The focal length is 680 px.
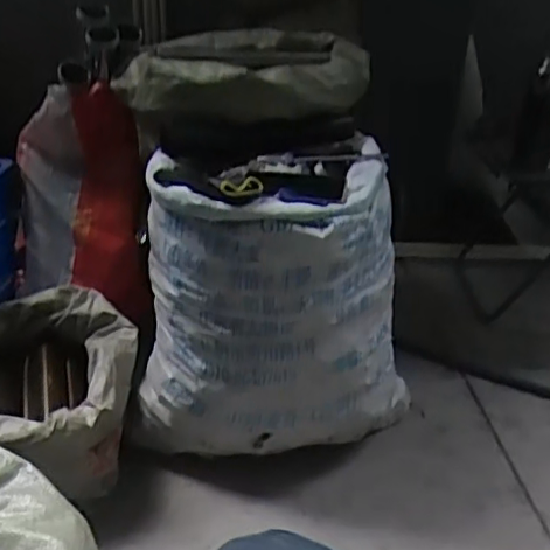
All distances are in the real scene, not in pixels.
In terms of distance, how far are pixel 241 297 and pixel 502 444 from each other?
0.617 meters

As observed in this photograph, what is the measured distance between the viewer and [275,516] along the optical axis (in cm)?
110.5

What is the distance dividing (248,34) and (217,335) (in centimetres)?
74.8

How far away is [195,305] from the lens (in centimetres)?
104.4

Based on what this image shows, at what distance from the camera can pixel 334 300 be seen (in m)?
1.035

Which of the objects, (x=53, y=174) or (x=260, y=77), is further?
(x=53, y=174)

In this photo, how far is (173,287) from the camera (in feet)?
3.494

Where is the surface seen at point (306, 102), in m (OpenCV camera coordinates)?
(0.056, -0.307, 1.209)

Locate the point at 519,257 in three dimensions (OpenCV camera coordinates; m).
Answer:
(0.686, -0.049, 1.916)

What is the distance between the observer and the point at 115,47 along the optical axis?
4.469ft

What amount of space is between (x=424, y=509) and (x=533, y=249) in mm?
1031

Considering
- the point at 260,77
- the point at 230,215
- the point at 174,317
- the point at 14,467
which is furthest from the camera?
the point at 260,77

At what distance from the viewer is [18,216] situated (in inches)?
56.96

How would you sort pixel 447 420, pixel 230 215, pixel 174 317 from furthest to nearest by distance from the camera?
pixel 447 420, pixel 174 317, pixel 230 215

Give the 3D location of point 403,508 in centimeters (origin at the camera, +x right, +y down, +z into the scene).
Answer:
(20.9, 38.0, 111.0)

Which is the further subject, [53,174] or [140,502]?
[53,174]

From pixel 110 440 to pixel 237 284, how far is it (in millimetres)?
342

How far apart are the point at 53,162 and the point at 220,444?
68.7cm

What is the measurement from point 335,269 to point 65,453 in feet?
1.696

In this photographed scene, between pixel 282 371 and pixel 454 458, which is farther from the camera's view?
pixel 454 458

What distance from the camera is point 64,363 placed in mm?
1294

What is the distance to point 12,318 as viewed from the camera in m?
1.266

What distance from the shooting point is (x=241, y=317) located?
1.024 metres
